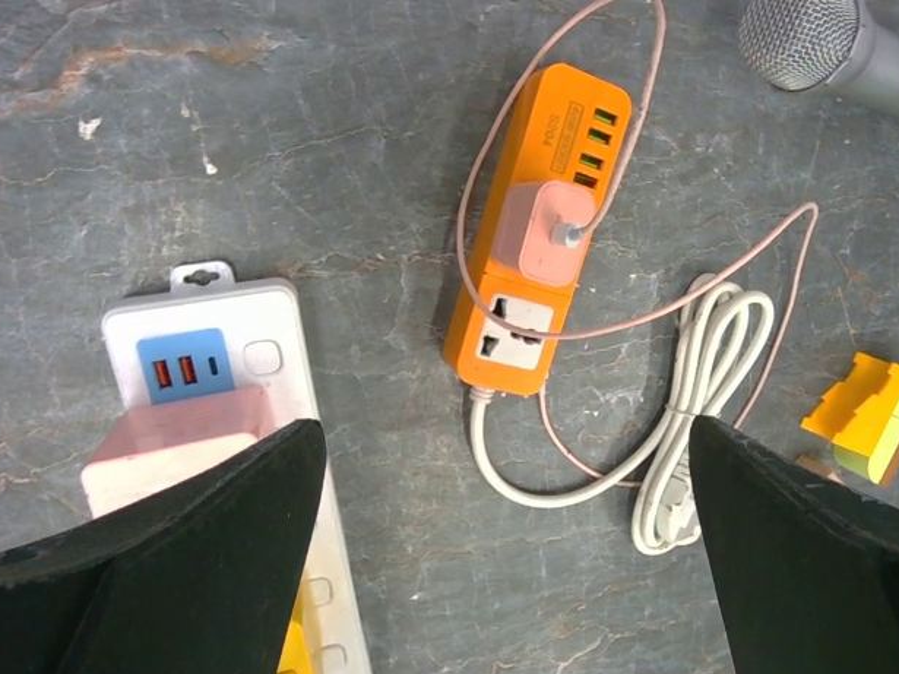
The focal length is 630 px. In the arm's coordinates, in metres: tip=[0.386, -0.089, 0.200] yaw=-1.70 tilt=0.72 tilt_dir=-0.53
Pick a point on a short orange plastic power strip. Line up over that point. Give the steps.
Short orange plastic power strip: pixel (573, 108)
Where the gripper would land: (388, 311)
Error right in the picture: about 0.086 m
Error up in the picture: about 0.096 m
Picture right, in the arm's axes = (cos(yaw), sin(yaw)) = (cos(-1.70), sin(-1.70)) = (-0.129, -0.992)
Picture up, in the arm's axes = (-sin(yaw), cos(yaw)) = (0.992, -0.129)
Move = error right * picture right + error up * picture up = 0.086 * (-0.129, -0.992) + 0.096 * (0.992, -0.129) = (0.084, -0.098) m
Goal = tip + move = (0.386, -0.089) + (0.084, -0.098) = (0.470, -0.187) m
Length of the move = sqrt(0.084^2 + (-0.098)^2) = 0.129 m
Already lined up (within 0.02 m)? 0.129 >= 0.02, so no
